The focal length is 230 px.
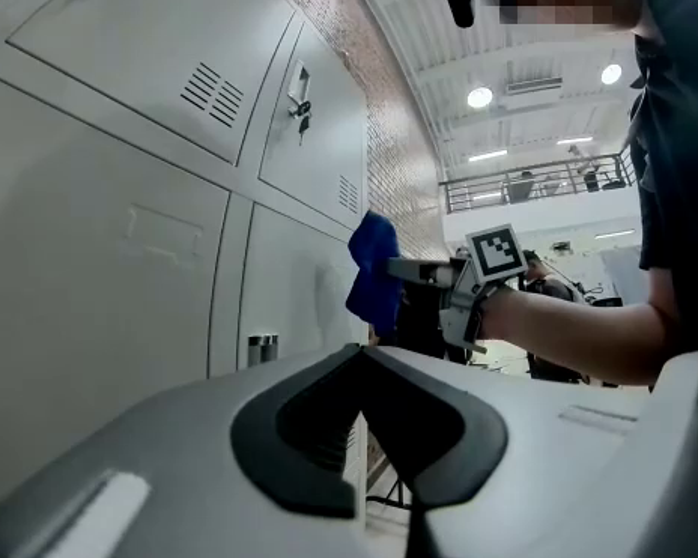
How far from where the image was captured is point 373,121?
1816mm

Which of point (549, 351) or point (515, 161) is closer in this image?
point (549, 351)

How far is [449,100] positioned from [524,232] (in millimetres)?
3382

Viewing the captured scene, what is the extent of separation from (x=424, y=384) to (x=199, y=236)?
211 millimetres

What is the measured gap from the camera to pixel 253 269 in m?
0.241

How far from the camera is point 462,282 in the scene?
0.267 metres

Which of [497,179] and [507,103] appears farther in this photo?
[497,179]

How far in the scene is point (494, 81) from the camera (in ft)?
10.164

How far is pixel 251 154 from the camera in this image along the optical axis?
0.763ft

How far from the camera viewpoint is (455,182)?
5240 mm

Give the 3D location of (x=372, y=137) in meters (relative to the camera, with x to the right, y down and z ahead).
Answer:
(0.202, -1.257, 1.765)

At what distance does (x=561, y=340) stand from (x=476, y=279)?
13.5 cm

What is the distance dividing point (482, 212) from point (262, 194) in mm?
5767

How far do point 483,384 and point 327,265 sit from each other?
30.5cm

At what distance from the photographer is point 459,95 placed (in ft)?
11.620

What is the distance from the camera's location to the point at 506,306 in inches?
9.96

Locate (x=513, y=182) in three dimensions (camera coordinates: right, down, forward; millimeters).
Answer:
(4112, -2262, 4494)

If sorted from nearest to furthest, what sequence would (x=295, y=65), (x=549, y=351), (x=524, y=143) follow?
(x=549, y=351) < (x=295, y=65) < (x=524, y=143)

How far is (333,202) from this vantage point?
1.252 feet

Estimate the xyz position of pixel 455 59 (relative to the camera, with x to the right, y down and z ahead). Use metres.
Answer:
(2.042, -4.144, 2.838)

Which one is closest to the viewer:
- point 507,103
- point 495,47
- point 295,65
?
point 295,65

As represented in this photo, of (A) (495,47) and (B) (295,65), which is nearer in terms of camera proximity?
(B) (295,65)

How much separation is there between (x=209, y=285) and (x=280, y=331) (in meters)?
0.105
